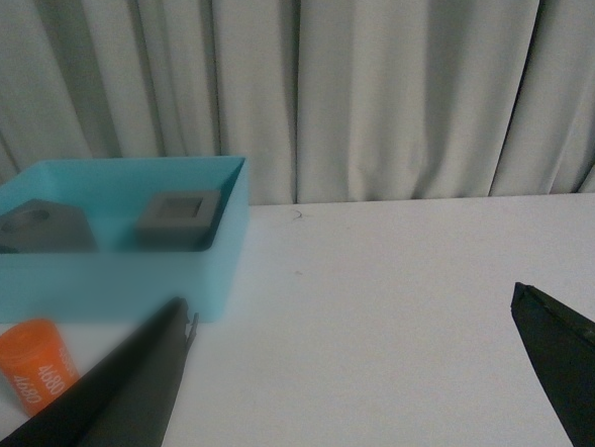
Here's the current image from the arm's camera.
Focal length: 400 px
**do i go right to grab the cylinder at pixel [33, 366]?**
no

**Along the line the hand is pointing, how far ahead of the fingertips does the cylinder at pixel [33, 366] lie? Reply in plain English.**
Estimated 139 mm.

